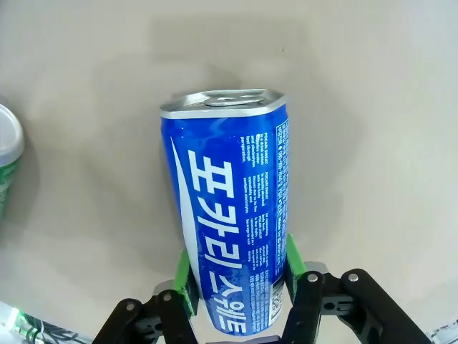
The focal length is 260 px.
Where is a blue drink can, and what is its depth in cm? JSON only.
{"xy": [226, 143], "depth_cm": 8.1}
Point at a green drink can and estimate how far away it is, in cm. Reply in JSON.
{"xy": [11, 136], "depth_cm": 11.9}
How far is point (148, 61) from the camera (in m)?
0.116
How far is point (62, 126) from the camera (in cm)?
12.3
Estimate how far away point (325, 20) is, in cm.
11.4
